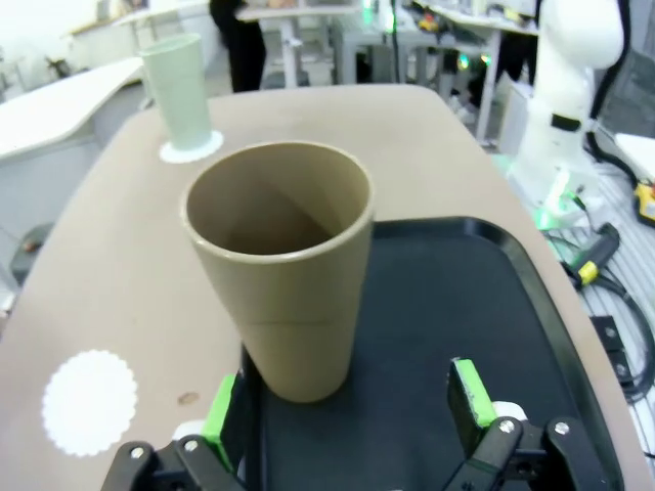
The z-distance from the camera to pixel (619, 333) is 16.6 inches.
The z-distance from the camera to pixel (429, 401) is 9.6 inches.
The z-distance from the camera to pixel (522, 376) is 9.9 inches.
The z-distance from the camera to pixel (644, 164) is 25.2 inches.
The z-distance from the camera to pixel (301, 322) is 6.4 inches.
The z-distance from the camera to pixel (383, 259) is 13.5 inches.
